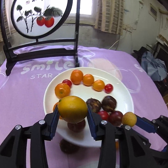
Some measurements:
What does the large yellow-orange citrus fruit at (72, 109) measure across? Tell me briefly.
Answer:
Roughly 3.9 cm.
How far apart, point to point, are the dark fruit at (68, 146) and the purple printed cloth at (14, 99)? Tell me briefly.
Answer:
It comes to 21.8 cm.
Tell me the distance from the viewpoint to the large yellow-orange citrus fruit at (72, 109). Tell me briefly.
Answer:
9.7 cm from the camera.
